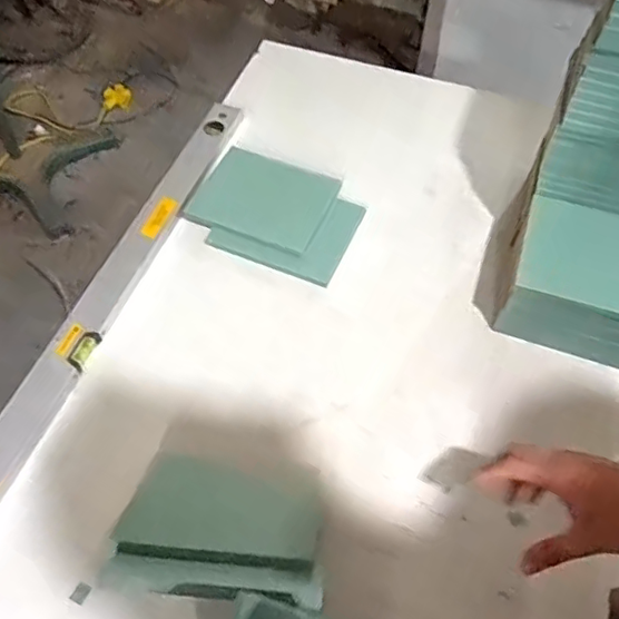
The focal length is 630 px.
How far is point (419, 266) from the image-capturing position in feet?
2.975

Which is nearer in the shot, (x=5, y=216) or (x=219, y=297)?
(x=219, y=297)

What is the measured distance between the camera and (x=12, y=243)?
195.5cm

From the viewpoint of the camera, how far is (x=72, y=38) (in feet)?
7.993

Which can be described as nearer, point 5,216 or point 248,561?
point 248,561

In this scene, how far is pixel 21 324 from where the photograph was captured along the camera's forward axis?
1.782 metres

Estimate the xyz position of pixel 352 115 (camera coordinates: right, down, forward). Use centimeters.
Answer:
(7.2, -32.5, 105.5)

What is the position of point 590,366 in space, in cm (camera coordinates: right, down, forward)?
(36.3, 7.4, 81.4)

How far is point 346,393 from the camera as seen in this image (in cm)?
80.5

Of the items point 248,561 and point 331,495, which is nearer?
point 248,561

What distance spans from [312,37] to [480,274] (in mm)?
2148

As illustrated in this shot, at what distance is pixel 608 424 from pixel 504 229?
30.9cm

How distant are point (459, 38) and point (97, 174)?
1261 millimetres

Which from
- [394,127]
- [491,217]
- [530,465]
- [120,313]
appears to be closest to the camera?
[530,465]

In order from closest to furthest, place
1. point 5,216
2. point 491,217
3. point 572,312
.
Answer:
1. point 572,312
2. point 491,217
3. point 5,216

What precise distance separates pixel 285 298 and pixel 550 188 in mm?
380

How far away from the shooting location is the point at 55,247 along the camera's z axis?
6.484 feet

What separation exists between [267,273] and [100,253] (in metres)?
1.334

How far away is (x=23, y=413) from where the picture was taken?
73.6 centimetres

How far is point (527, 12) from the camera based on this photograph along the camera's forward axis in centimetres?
175.7

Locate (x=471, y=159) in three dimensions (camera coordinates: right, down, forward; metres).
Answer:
(0.263, -0.243, 1.022)

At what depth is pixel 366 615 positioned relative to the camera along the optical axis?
64.5 cm

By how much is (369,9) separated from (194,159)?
1819mm
